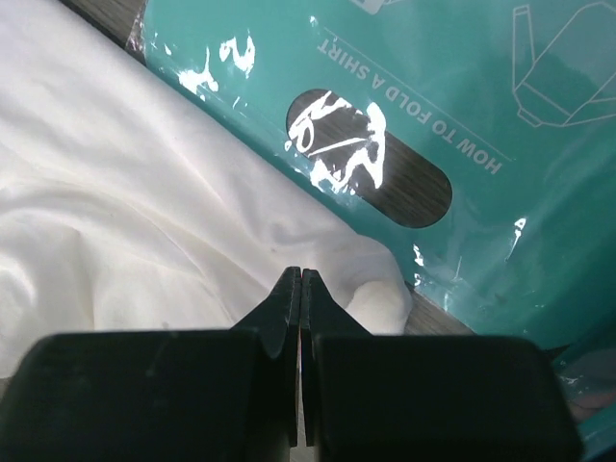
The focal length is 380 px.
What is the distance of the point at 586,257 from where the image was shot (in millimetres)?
155

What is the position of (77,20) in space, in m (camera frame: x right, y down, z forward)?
(-0.113, -0.102, 0.181)

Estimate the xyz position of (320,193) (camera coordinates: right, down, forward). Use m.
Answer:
(0.005, -0.017, 0.180)

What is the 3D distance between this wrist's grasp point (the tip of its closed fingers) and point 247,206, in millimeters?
49

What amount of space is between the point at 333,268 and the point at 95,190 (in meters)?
0.134

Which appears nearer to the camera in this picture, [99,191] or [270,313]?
[270,313]

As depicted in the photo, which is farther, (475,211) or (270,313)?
(475,211)

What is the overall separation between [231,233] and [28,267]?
119mm

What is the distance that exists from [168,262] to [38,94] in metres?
0.109

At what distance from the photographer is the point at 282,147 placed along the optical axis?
0.178 meters

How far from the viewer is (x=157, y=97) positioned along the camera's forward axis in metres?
0.178

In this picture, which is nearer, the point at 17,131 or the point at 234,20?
the point at 234,20

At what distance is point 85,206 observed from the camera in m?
0.200

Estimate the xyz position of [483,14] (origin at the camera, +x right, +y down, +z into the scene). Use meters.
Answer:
(0.065, -0.080, 0.139)

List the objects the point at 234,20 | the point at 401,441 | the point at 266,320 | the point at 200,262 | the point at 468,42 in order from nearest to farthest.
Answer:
the point at 401,441
the point at 266,320
the point at 468,42
the point at 234,20
the point at 200,262

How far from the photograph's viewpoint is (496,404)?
0.031 m

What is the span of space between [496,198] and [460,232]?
2.0 centimetres

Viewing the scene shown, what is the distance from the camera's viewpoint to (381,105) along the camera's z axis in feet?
0.523

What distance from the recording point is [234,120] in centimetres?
18.0

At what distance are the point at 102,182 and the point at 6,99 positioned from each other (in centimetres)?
6.9

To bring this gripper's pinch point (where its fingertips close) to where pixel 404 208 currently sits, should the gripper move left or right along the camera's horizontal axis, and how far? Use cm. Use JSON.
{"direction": "right", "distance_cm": 4.6}

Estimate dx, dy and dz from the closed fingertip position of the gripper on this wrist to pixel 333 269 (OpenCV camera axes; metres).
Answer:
(0.013, -0.001, 0.017)

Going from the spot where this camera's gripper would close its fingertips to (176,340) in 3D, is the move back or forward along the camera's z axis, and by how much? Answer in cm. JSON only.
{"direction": "back", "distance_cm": 11.5}

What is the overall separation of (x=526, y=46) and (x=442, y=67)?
1.18 inches

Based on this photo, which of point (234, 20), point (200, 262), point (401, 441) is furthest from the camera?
point (200, 262)

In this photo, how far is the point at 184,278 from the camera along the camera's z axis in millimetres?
206

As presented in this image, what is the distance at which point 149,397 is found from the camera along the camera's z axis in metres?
0.031
